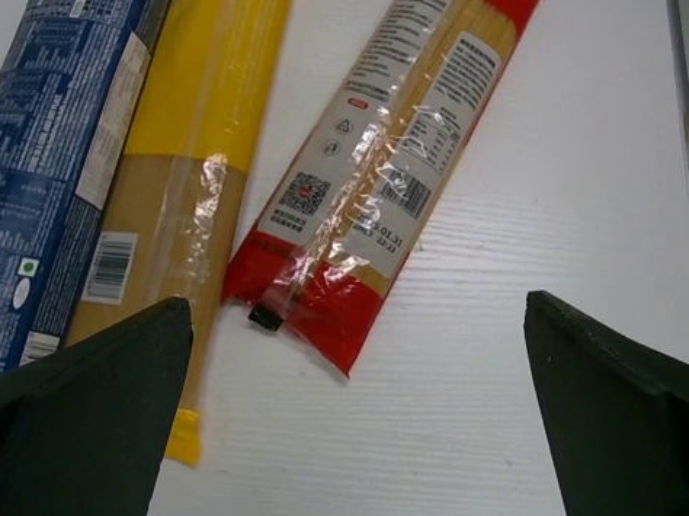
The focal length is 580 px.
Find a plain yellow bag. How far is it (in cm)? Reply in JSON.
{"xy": [186, 156], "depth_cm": 31.2}
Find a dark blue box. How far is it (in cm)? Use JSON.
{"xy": [34, 156], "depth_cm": 28.1}
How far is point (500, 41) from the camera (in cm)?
36.4
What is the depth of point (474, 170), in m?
0.362
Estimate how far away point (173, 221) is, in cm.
30.1
